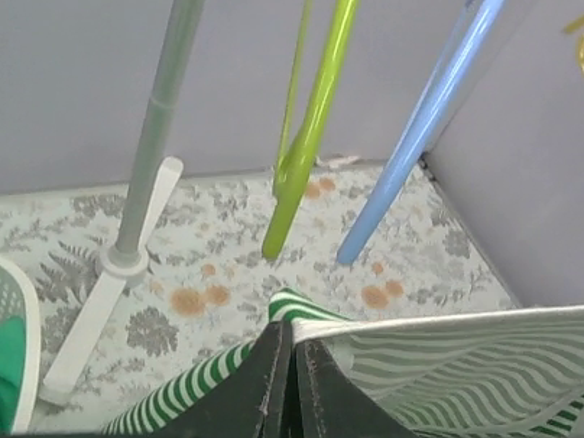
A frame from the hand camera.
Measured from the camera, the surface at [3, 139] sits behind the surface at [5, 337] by 7 inches.
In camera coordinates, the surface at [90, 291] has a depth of 25 inches.
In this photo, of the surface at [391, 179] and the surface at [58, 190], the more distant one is the surface at [58, 190].
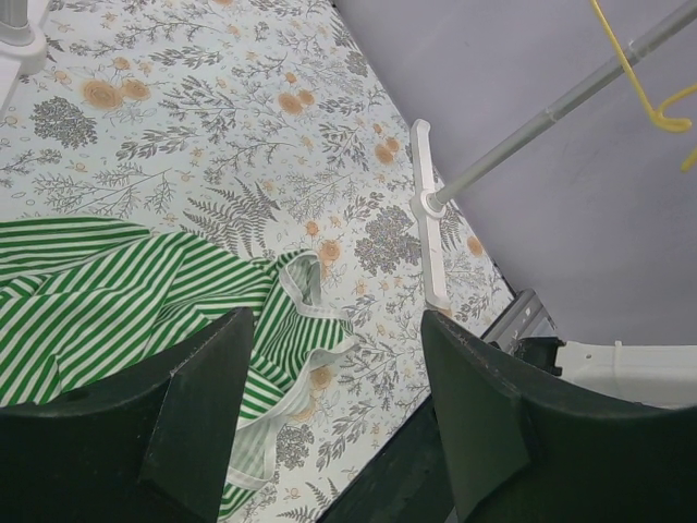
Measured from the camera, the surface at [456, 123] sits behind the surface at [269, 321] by 15 inches.
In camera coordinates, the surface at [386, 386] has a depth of 22 inches.
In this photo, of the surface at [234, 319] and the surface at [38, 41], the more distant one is the surface at [38, 41].
